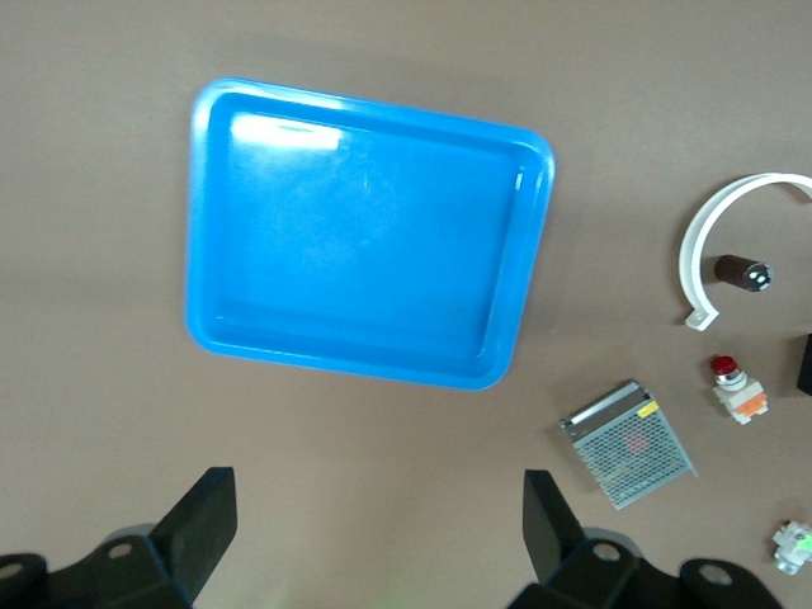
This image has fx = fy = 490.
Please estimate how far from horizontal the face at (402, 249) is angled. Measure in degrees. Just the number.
0

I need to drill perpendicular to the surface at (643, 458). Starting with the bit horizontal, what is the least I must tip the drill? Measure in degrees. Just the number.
87

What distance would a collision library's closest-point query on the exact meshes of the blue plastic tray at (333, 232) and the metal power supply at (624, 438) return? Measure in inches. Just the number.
4.0

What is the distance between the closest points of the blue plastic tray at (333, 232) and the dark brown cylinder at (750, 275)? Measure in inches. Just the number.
7.9

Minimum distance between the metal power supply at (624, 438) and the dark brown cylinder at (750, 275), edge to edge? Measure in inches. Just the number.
5.4

